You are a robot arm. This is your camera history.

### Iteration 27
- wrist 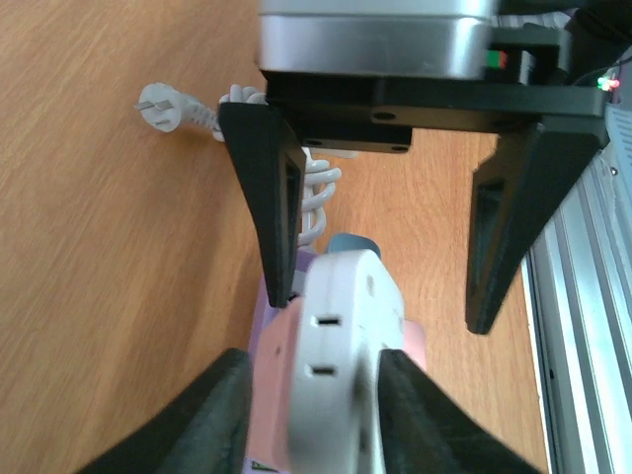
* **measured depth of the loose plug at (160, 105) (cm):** 27.3
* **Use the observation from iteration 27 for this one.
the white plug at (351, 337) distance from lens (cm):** 10.0

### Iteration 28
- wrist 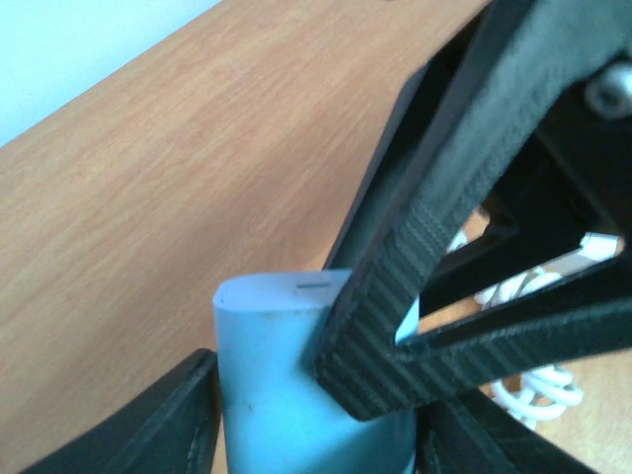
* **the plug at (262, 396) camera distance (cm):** 7.3
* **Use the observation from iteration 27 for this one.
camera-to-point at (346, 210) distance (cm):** 29.6
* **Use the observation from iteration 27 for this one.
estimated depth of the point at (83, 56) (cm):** 33.1
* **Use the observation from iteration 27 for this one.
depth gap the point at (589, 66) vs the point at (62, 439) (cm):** 18.7
